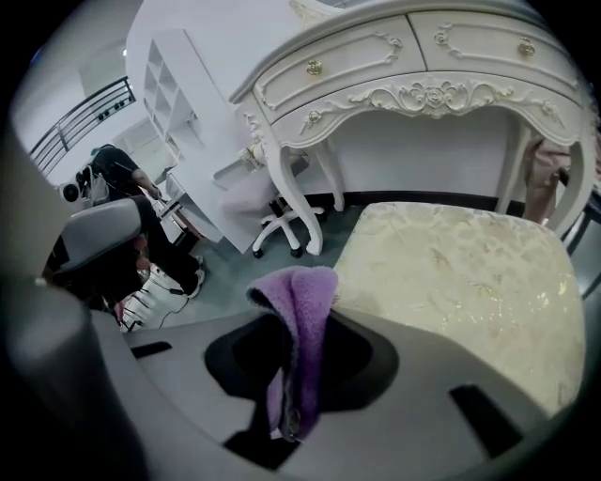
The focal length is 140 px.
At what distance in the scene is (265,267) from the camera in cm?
85.9

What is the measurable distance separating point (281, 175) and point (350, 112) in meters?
0.289

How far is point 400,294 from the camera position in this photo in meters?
0.102

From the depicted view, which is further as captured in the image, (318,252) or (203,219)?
(203,219)

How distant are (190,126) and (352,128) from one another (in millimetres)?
1618

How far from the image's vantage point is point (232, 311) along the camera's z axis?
0.723 metres

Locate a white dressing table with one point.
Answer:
(413, 67)

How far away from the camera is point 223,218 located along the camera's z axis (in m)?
0.884

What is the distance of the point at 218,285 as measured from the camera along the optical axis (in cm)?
92.7

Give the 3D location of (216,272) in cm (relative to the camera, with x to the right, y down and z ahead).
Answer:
(-71.7, 29.3, 103.8)

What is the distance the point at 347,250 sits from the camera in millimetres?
166

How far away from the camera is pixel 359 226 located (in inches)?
7.22

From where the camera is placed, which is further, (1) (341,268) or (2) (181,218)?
(2) (181,218)

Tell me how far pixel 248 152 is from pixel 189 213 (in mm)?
1035

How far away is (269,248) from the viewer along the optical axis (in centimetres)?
96.9

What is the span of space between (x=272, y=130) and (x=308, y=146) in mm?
138

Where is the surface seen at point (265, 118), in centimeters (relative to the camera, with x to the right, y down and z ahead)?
(-11.3, -34.5, 33.5)

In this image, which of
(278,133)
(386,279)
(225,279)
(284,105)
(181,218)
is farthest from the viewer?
(181,218)
